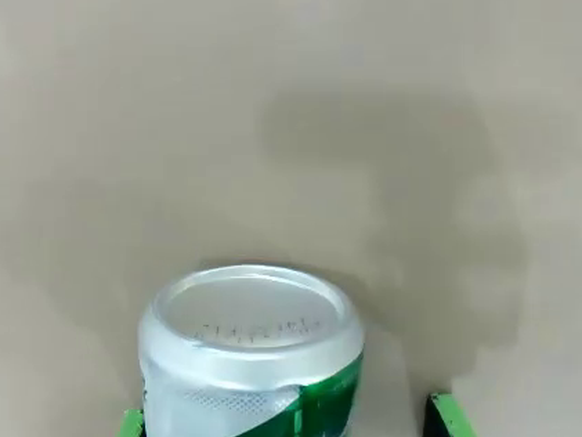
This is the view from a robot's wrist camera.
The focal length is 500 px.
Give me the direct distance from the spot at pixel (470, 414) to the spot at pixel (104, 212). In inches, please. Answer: roughly 5.0 inches
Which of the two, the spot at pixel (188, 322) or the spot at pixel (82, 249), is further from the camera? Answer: the spot at pixel (82, 249)
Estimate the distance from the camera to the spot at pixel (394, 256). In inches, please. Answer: roughly 5.1 inches
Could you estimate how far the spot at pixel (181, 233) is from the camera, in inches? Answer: roughly 5.4 inches
